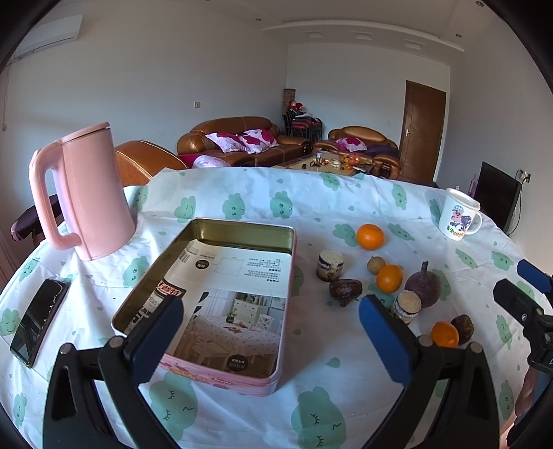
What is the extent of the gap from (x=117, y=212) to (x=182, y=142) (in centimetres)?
241.6

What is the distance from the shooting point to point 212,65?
2.191 meters

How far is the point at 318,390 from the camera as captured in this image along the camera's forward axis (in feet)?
0.463

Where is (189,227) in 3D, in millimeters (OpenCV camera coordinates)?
(-113, -12, 279)

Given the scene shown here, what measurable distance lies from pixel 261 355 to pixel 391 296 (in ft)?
0.578

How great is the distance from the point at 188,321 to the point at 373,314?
0.596 ft

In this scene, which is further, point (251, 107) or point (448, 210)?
point (251, 107)

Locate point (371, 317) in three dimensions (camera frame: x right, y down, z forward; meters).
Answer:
(0.049, 0.040, 0.090)

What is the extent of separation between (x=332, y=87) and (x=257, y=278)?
455.7 centimetres

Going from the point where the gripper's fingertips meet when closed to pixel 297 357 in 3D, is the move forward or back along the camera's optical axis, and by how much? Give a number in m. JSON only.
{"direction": "forward", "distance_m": 0.040}

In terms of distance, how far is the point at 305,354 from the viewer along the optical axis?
174 millimetres

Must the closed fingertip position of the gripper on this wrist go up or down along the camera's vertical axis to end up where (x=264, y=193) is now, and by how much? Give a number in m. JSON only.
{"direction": "up", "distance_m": 0.120}

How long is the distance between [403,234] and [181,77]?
2.885 metres

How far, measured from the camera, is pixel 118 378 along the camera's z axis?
4.1cm

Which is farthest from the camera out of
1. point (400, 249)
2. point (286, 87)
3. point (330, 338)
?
point (286, 87)

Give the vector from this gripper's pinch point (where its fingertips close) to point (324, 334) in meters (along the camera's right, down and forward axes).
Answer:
(0.054, 0.064, 0.061)

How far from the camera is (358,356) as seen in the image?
0.547ft

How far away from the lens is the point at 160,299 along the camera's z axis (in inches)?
8.20

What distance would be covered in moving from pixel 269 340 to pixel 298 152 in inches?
129.94

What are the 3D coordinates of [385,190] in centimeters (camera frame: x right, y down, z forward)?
(26.1, -10.5, 42.5)

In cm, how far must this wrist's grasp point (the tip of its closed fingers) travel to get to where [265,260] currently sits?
15.4

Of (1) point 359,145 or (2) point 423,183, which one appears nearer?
(1) point 359,145

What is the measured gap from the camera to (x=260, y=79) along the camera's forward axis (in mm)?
3101

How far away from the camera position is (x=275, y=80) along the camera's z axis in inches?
134.89

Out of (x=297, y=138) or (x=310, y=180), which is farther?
(x=297, y=138)

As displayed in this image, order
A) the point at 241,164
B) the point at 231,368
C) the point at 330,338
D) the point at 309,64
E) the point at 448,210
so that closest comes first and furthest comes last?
1. the point at 231,368
2. the point at 330,338
3. the point at 448,210
4. the point at 241,164
5. the point at 309,64

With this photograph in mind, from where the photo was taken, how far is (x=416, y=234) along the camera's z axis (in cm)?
35.7
